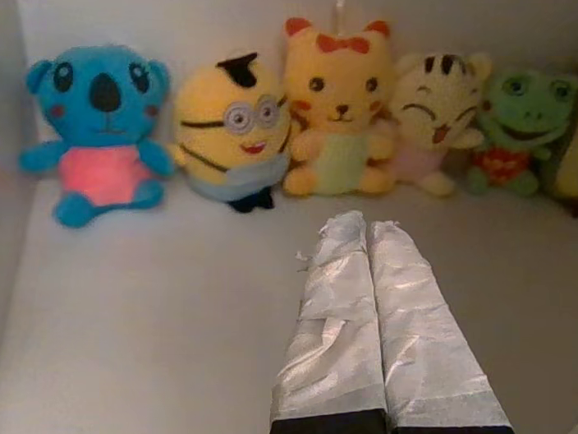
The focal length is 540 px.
Query: What's the camera depth reading for the spot at (238, 85)? Use centimetres.
Result: About 52.1 centimeters.
Query: If you measured straight from the spot at (479, 299) to the spot at (267, 270) with a ruler, what would you get? Use centimetres.
Result: About 22.7 centimeters.
Query: Which of the spot at (524, 9) and the spot at (120, 4) is the camera farther from?
Result: The spot at (524, 9).
Query: From the camera, how far is the spot at (61, 83)? Use centimetres.
Result: About 49.9 centimeters.
